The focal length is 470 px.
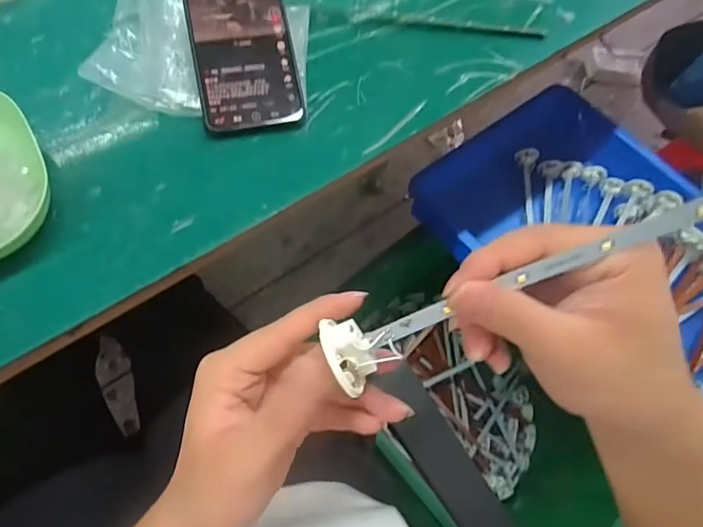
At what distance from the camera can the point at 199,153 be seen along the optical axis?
341mm

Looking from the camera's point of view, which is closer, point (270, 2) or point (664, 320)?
point (664, 320)

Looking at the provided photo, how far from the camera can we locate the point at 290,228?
113.5 centimetres

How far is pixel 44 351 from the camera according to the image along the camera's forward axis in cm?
26.7

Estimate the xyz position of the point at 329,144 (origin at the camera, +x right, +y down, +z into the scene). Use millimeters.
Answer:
(-20, -92, 364)

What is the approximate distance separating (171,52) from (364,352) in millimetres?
293

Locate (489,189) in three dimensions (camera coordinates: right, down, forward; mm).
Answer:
(230, -128, 850)

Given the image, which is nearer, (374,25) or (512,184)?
(374,25)

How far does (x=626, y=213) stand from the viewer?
860 mm

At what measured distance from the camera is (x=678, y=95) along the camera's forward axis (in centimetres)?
91.7

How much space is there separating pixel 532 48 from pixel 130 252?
15.13 inches

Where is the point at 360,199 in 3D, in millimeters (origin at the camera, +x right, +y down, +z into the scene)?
(15, -163, 1217)

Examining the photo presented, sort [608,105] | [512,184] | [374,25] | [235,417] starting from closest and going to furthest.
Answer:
[235,417] → [374,25] → [512,184] → [608,105]

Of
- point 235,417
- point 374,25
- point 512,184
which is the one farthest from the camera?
point 512,184

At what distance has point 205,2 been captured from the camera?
1.162 ft

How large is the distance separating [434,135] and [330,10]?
1.02m

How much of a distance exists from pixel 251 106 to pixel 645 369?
29.1 cm

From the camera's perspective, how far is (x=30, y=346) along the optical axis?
0.851ft

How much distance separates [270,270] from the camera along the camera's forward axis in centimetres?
110.9

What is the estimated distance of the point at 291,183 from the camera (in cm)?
34.4

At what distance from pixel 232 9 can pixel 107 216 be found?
0.621ft

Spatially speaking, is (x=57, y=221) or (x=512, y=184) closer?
(x=57, y=221)

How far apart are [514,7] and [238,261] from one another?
0.75m
